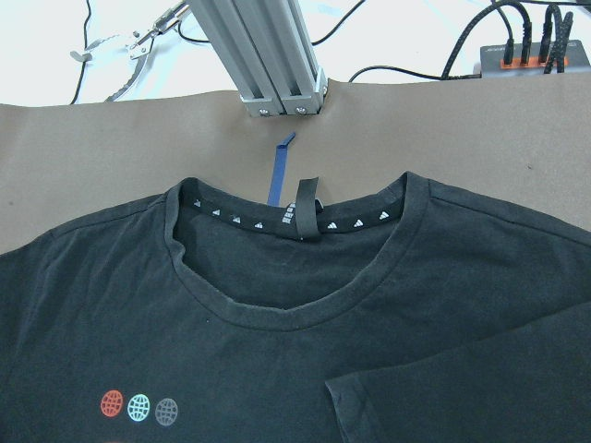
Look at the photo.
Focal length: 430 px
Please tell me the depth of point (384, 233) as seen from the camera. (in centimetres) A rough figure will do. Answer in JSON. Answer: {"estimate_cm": 31}
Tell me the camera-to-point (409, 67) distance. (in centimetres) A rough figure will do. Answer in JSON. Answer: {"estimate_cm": 48}
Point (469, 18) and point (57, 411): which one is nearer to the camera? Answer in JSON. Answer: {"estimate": "point (57, 411)"}
